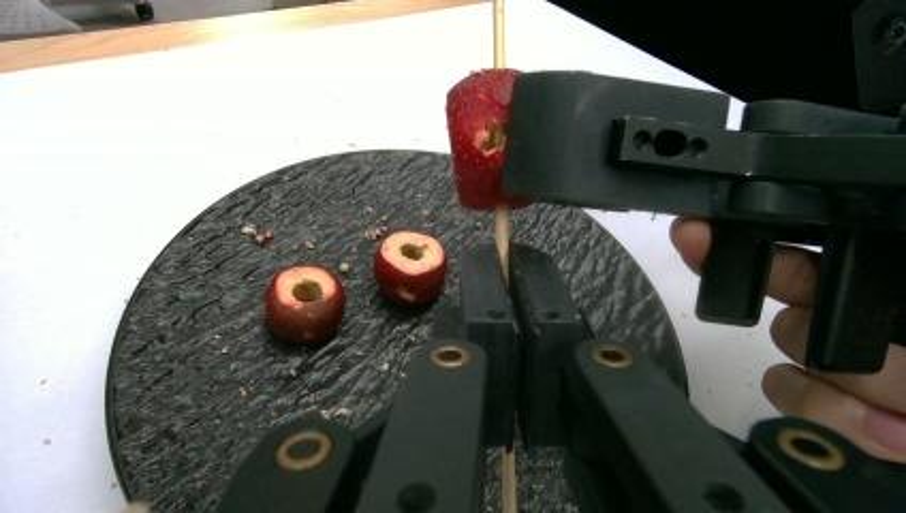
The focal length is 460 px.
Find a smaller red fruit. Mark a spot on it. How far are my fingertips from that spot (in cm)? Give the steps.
Where the fingertips would meet: at (495, 283), depth: about 11.2 cm
Smaller red fruit: at (411, 255), depth: about 19.7 cm
Ahead = object depth - fingertip depth = 19.7 - 11.2 = 8.5 cm
Right of the fingertips: about -2.8 cm
Down from the fingertips: about -0.7 cm
Distance = sqrt(ahead^2 + right^2 + down^2) = sqrt(8.5^2 + (-2.8)^2 + (-0.7)^2) = 9.0 cm
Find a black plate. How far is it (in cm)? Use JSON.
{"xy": [208, 381], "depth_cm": 15.5}
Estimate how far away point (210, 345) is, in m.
0.16
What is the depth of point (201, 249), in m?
0.19
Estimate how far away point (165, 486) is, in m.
0.13
